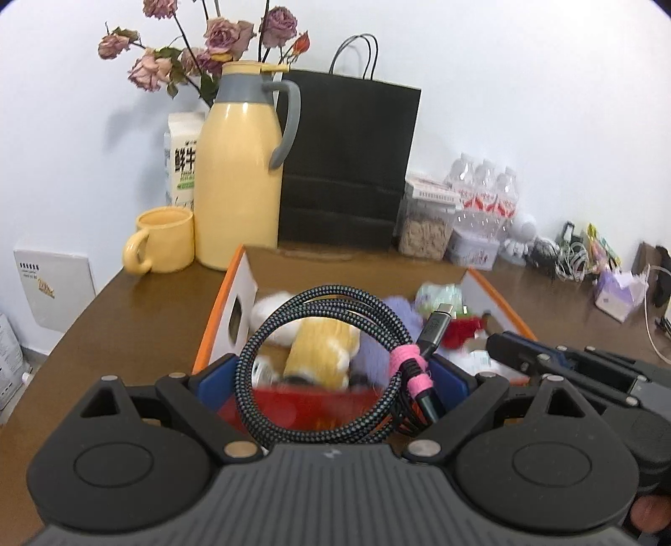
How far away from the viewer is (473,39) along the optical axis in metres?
0.491

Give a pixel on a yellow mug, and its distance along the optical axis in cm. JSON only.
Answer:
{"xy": [164, 239], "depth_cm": 40.4}

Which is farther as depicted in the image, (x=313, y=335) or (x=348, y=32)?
(x=348, y=32)

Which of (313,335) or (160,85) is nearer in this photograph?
(313,335)

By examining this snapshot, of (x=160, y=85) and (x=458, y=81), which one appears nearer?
(x=160, y=85)

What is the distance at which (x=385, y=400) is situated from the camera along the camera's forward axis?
0.397 ft

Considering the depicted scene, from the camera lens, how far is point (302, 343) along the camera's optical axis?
0.904 ft

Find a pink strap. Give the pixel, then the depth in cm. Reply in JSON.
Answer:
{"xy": [402, 355], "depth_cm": 13.0}

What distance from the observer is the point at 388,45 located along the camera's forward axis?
0.510 metres

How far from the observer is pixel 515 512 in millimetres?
36

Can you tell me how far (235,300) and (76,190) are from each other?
28.04 inches

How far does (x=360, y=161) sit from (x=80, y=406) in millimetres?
547

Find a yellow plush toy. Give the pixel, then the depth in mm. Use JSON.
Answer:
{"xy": [318, 348], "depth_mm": 267}

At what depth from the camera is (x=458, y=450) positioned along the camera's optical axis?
0.199 feet

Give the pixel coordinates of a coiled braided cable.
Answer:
(318, 303)

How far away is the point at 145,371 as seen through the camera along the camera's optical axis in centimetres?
26.6

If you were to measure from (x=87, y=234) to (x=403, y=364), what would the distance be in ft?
3.013

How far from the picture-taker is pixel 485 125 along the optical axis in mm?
596

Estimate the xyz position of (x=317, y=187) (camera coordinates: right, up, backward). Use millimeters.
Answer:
(-29, 170, -555)

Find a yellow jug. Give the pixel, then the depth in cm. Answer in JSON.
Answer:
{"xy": [238, 167], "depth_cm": 39.2}

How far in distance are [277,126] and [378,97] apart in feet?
0.656

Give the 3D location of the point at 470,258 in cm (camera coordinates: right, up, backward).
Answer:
(28.4, 4.7, -60.6)

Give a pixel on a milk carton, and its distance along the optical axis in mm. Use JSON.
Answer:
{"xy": [182, 159], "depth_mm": 449}
